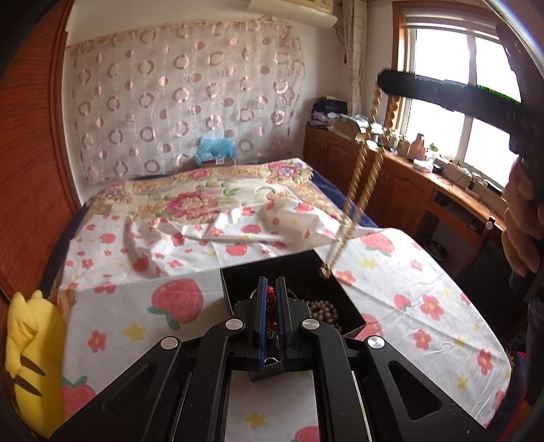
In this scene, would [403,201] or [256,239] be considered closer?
[256,239]

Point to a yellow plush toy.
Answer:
(30,357)

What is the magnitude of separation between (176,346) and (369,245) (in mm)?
394

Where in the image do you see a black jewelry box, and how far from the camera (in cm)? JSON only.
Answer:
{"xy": [235, 282], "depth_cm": 24.8}

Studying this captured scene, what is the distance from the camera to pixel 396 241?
15.65 inches

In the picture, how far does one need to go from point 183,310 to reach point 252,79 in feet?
6.558

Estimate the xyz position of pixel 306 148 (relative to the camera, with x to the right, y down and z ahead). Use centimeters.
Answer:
(38.4, -91.2, 214.5)

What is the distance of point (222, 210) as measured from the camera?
93.9cm

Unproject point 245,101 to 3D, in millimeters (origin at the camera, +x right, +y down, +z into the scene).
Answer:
(-244, -1217, 1676)

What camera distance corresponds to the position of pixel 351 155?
1.591 meters

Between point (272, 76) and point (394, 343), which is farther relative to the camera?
point (272, 76)

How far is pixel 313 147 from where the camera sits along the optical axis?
80.39 inches

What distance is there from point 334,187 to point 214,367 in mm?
1293

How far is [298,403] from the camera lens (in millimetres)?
163

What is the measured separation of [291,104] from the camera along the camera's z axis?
5.956 ft

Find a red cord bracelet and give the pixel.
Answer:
(271, 299)

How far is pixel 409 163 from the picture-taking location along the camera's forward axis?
1231mm

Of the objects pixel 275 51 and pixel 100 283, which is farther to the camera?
pixel 275 51

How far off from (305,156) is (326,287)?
2185 millimetres

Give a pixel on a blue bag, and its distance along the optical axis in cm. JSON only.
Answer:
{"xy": [213, 149], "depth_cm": 179.8}

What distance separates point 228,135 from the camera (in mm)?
1835
